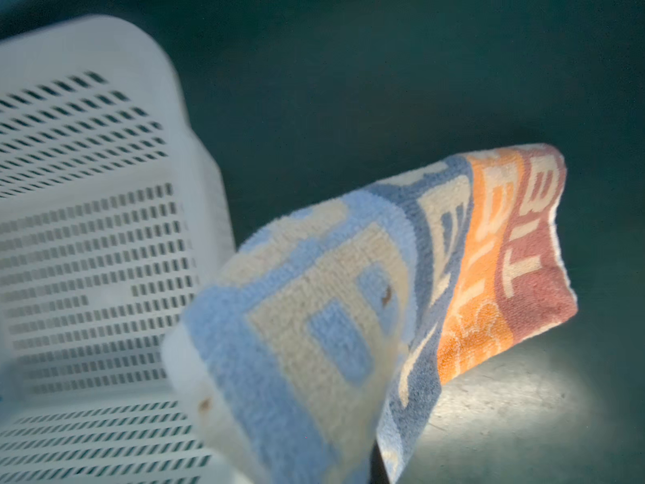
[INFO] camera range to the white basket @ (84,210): 0.270 m
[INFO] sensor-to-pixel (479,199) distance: 0.127 m
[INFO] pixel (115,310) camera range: 0.277 m
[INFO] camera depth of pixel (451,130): 0.210 m
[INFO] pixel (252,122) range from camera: 0.243 m
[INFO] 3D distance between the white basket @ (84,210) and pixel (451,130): 0.333 m
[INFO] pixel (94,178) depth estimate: 0.254 m
